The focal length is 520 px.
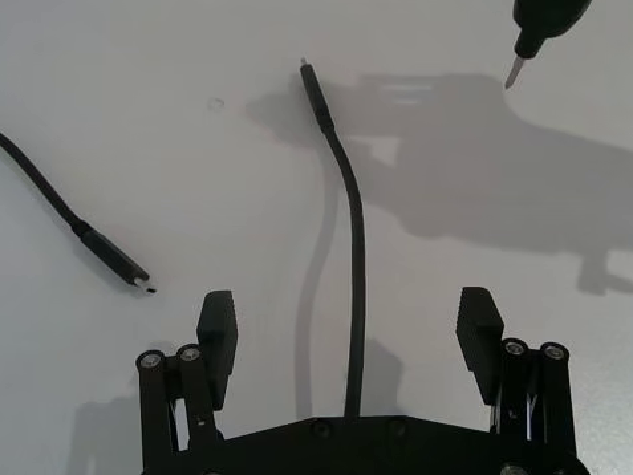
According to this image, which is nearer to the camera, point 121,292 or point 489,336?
point 489,336

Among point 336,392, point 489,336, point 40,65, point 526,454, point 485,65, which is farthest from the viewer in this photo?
point 485,65

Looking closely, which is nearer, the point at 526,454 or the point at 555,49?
the point at 526,454

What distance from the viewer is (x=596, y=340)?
8.71 inches

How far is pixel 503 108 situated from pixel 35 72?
0.776ft

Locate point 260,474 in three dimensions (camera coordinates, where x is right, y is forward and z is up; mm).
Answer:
(-11, 101, -47)

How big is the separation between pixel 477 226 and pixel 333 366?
0.098 m

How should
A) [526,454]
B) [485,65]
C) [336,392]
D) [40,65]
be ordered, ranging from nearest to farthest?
[526,454] < [336,392] < [40,65] < [485,65]

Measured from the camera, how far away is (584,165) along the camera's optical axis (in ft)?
0.905

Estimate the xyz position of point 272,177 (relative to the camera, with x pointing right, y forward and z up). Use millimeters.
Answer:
(-19, 235, 27)

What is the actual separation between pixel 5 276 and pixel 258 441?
14.2 cm

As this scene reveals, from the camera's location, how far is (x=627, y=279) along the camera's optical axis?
0.793ft

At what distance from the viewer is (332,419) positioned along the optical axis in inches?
4.43

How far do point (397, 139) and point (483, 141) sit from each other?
48 millimetres

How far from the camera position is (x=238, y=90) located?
260 millimetres

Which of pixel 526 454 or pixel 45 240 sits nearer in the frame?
pixel 526 454

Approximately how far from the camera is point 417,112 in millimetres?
273

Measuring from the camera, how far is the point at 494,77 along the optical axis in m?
0.300

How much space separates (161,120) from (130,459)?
14.6cm

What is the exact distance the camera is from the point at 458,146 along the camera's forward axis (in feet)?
0.872

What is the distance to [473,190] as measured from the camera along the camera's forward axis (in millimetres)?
252

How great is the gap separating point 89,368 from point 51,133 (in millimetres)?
106

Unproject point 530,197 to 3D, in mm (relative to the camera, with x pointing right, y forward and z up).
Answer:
(106, 257, 20)
